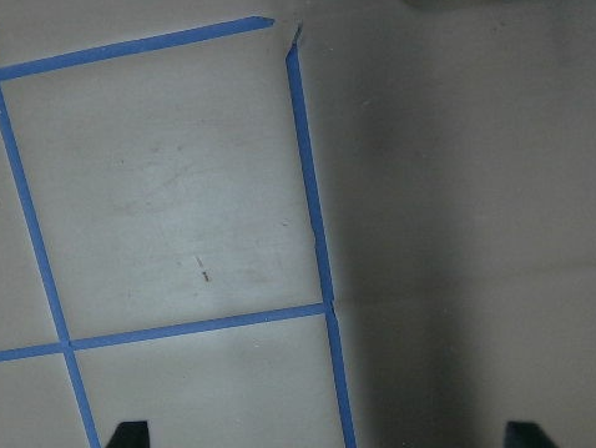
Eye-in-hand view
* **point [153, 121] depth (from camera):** 47.3 centimeters
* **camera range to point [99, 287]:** 50.4 centimeters
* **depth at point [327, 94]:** 46.9 centimeters
